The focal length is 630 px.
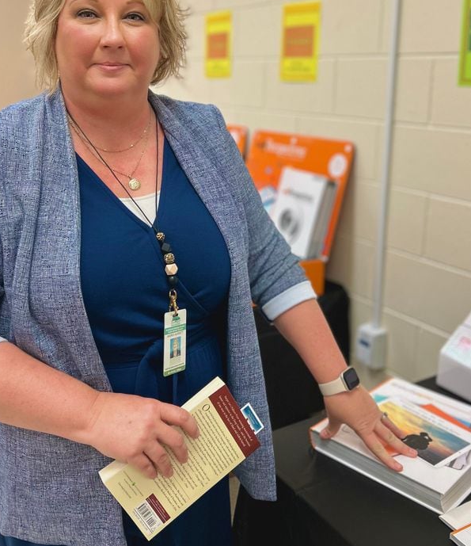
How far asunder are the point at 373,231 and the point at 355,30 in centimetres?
67

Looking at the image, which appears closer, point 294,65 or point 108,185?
point 108,185

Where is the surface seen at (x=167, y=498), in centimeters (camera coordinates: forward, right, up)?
(90, -10, -32)

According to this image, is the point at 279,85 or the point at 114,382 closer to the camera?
the point at 114,382

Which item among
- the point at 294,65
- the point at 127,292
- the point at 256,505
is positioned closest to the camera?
the point at 127,292

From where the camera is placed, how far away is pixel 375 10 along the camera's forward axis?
6.46 ft

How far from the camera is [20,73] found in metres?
3.95

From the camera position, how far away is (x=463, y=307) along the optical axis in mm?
1895

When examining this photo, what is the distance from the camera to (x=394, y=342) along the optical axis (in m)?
2.14

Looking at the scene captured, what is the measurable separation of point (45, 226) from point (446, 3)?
55.5 inches

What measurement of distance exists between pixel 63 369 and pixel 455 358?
93 centimetres

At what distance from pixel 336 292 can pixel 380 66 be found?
0.78 m

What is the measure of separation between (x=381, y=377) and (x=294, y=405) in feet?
1.42

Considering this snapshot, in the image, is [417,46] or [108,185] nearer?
[108,185]

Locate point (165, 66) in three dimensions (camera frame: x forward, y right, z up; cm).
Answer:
(111, -13, 37)

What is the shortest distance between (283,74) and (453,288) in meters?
1.05

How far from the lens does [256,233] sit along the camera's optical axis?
1152 mm

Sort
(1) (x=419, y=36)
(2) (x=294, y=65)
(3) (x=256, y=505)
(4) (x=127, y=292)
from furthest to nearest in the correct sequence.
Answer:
(2) (x=294, y=65), (1) (x=419, y=36), (3) (x=256, y=505), (4) (x=127, y=292)

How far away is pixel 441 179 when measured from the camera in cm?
187

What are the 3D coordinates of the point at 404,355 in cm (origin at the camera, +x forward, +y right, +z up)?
(212, 56, -27)

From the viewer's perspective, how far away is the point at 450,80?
1.78 metres

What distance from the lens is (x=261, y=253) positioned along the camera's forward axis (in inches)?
45.9

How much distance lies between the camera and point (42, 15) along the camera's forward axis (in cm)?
94
